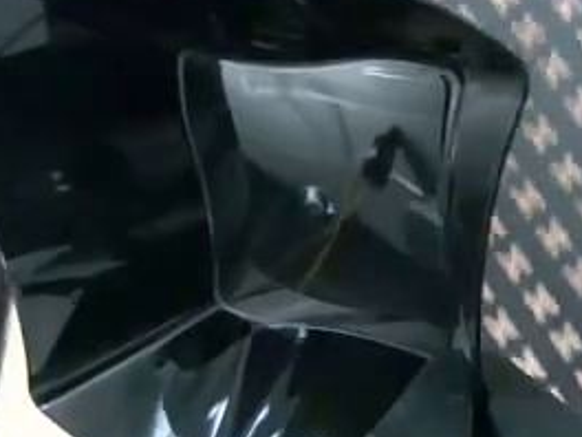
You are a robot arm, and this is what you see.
Question: Can you tell me which is farther away, the spot at pixel (x=475, y=422) or the spot at pixel (x=67, y=124)?
Answer: The spot at pixel (x=67, y=124).

Question: Distance from camera to the spot at pixel (x=457, y=380): does it exceed 5 cm? Reply YES or NO.
Answer: YES.

Question: Is the spot at pixel (x=475, y=389) in excess of 4 cm from the lens? Reply YES or NO.
Answer: YES.

Question: How far back from the lens is the spot at pixel (x=424, y=418)?
Answer: Approximately 7.8 cm.

Question: In this picture, how far from the camera is the spot at pixel (x=521, y=407)?
Answer: Approximately 8.0 cm.

Question: So how far away from us is the spot at pixel (x=14, y=84) in this picture?
Answer: Approximately 12.3 cm.

